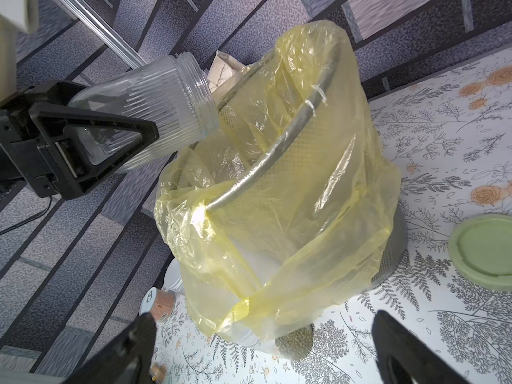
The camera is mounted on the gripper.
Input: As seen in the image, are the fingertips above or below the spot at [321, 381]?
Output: above
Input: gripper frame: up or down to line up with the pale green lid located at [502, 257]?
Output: down
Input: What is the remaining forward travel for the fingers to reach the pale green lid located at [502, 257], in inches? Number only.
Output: 5
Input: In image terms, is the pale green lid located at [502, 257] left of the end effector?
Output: no
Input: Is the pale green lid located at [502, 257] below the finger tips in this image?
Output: no
